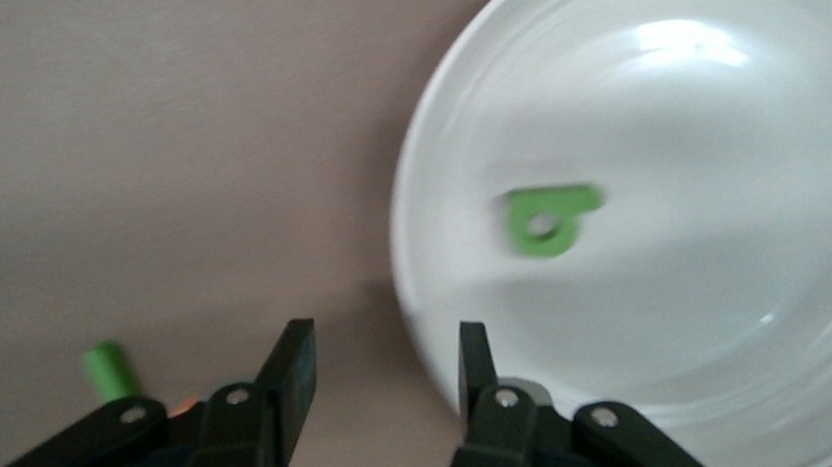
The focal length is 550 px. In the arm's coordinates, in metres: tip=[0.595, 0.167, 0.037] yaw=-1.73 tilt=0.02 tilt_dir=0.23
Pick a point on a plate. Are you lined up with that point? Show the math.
Plate: at (676, 69)
Where the gripper would land: (396, 301)
Offset right in the picture ≈ 0.099 m
Offset up in the picture ≈ 0.085 m
Picture right, in the arm's axes = (cos(yaw), sin(yaw)) = (cos(-1.73), sin(-1.73)) = (-0.159, -0.987)
Picture up, in the arm's axes = (-sin(yaw), cos(yaw)) = (0.987, -0.159)
Move = offset right × picture right + offset up × picture up = 0.099 × (-0.159, -0.987) + 0.085 × (0.987, -0.159) = (0.068, -0.111) m
Goal = tip + move = (0.595, 0.167) + (0.068, -0.111) = (0.663, 0.056) m
Distance to move = √(0.068² + (-0.111)²) = 0.130 m
Lined up (within 0.02 m)? 0.130 ≥ 0.02, so no
